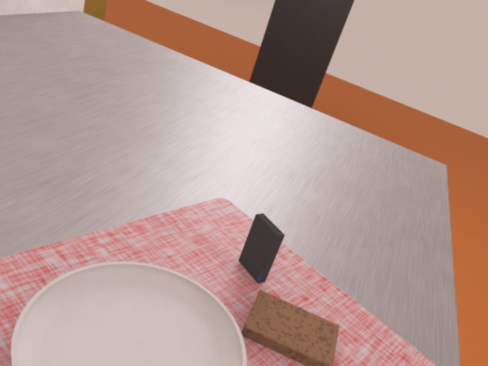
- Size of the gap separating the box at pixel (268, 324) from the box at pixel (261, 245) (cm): 1.6
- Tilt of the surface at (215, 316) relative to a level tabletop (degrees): 26
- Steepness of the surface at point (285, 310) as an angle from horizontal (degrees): 0
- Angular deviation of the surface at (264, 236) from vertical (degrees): 0
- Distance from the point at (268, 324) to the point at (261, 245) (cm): 6.5
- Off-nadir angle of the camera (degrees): 63
